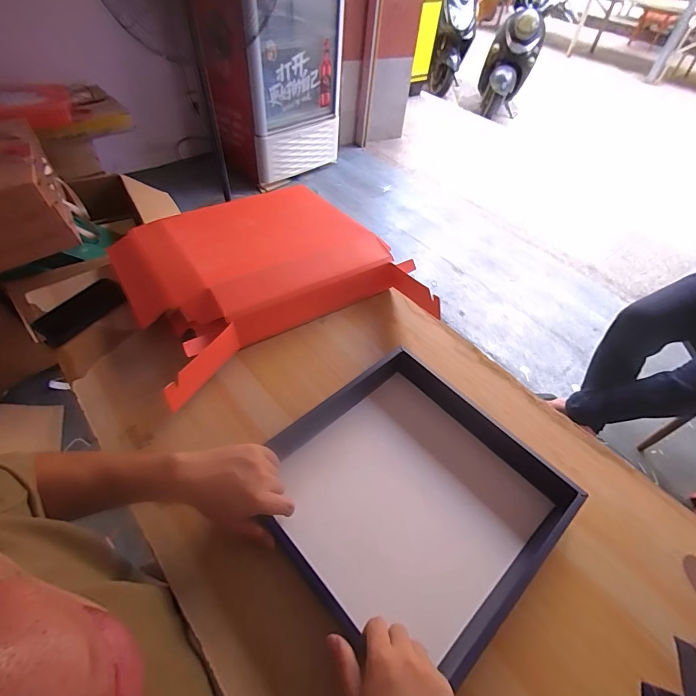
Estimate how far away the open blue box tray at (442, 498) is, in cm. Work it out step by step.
Endpoints: (270, 438), (503, 622)
Actual span ≈ 42.5 cm
Span in the image = √((503 − 270)² + (622 − 438)²) = 297 px
Focal length ≈ 390 px
Depth = focal length × actual span / span in the image = 390 × 42.5 / 297 = 55.8 cm
